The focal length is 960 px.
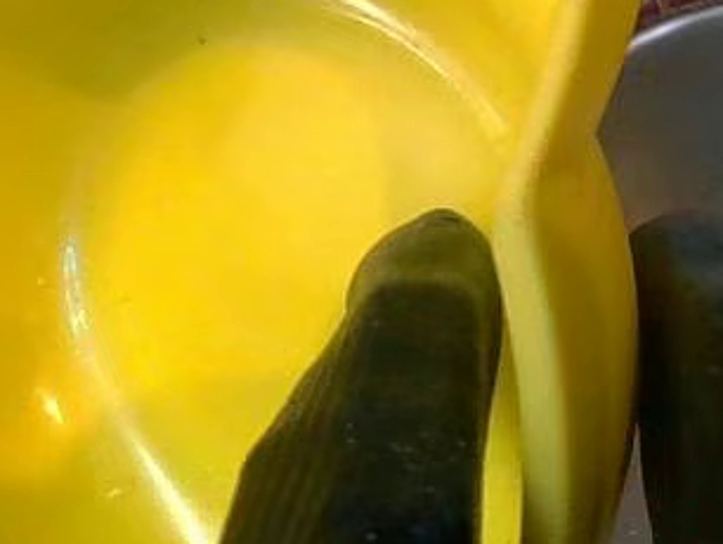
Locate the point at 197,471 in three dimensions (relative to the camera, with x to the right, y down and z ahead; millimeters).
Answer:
(-25, 31, 157)

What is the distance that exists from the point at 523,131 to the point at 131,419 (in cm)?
10.8

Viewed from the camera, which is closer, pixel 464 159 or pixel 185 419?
pixel 464 159

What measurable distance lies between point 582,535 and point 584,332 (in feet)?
0.050

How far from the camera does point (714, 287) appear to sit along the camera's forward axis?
0.076 m

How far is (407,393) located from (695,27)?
29.0 cm

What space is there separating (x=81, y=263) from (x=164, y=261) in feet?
0.047

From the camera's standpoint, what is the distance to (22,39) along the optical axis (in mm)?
136

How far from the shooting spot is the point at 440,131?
117mm

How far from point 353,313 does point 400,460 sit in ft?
0.061

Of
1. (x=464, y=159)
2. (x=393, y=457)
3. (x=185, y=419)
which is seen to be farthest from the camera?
(x=185, y=419)

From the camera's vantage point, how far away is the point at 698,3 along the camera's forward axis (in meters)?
0.315

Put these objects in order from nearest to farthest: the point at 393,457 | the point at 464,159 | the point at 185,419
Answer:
the point at 393,457 < the point at 464,159 < the point at 185,419

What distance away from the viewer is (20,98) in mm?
143

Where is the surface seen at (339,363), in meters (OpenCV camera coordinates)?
(-0.002, 0.007, 0.071)

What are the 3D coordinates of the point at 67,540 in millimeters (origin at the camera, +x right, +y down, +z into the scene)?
(-45, 42, 159)

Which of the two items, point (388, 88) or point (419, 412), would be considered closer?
point (419, 412)

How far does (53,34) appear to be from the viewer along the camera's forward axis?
13.7 cm

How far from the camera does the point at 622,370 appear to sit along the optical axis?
0.078m

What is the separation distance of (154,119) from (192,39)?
14mm

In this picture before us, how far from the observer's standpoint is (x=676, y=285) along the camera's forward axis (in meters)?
0.078

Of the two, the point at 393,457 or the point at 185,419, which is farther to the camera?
the point at 185,419

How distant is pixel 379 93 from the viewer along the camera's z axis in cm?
12.3
